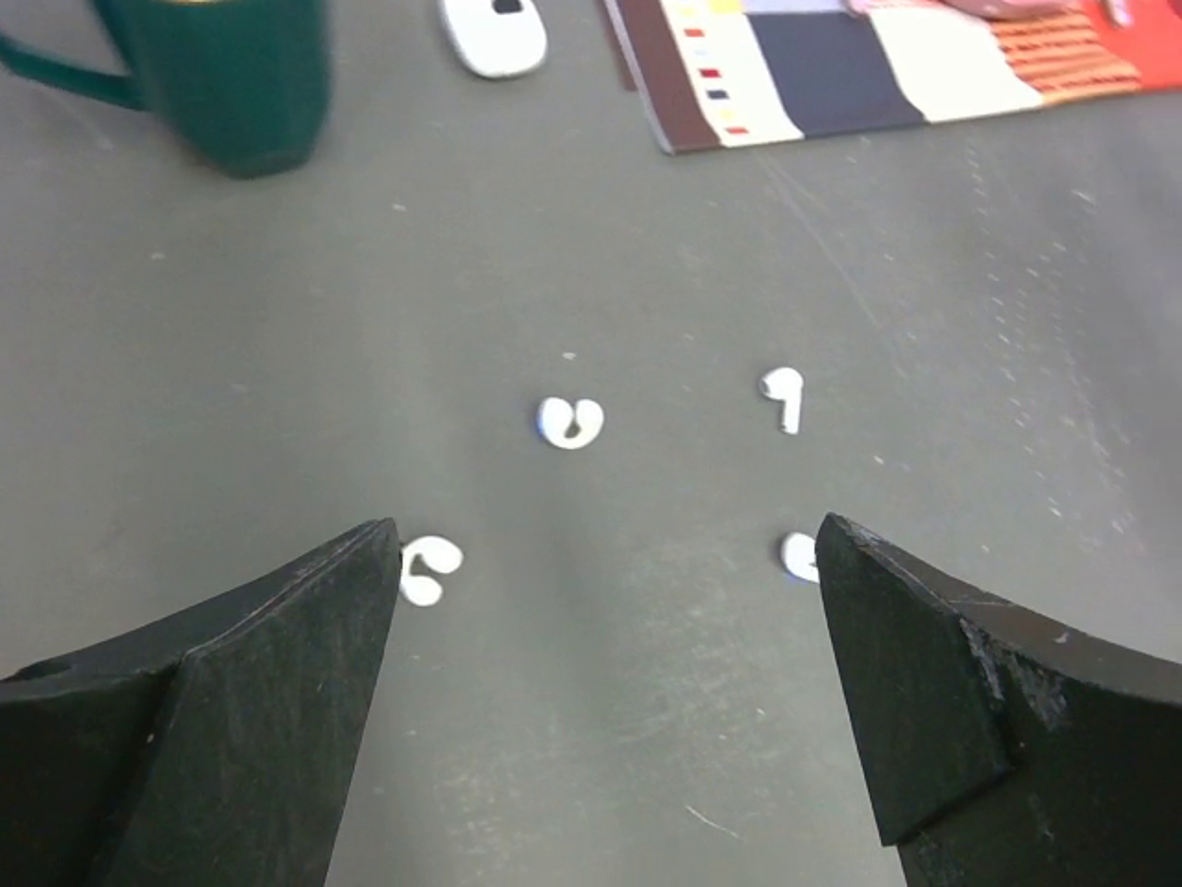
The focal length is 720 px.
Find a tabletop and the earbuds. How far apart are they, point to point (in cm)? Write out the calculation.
Tabletop: at (610, 777), depth: about 29.9 cm
Earbuds: at (571, 422), depth: about 33.3 cm
Offset in the image plane: about 15.0 cm
Depth offset = 33.3 - 29.9 = 3.4 cm
Total distance = sqrt(offset in the image plane^2 + depth offset^2) = sqrt(15.0^2 + 3.4^2) = 15.4 cm
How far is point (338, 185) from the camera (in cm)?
33.5
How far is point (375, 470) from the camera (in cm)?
30.7
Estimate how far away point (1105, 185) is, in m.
0.47
